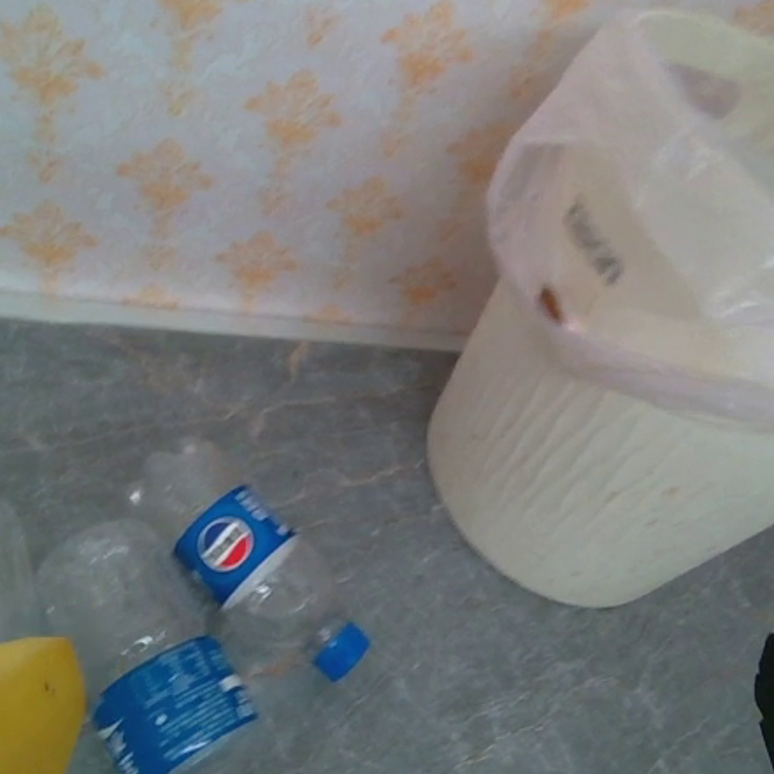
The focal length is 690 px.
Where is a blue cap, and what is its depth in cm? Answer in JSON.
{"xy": [350, 645], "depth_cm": 36.8}
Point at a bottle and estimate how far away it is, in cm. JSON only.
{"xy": [174, 715], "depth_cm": 29.6}
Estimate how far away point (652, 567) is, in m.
0.434
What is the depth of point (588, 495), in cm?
38.8
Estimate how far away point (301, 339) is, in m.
0.553
